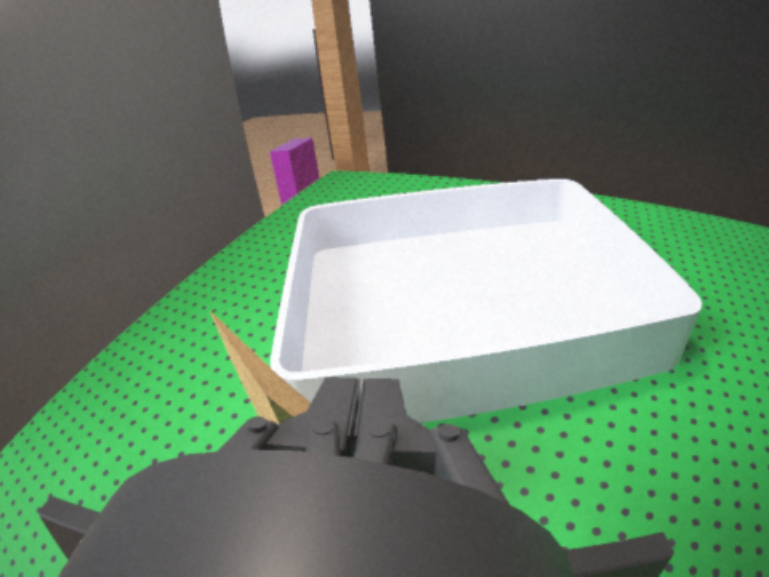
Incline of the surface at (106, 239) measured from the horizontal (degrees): 90°
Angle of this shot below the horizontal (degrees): 35°
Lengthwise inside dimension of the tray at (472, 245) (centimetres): 29 centimeters
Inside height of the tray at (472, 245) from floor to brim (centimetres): 5 centimeters
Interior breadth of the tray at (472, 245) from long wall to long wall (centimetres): 24 centimeters
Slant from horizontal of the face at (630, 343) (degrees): 90°
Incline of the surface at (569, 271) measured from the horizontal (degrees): 0°
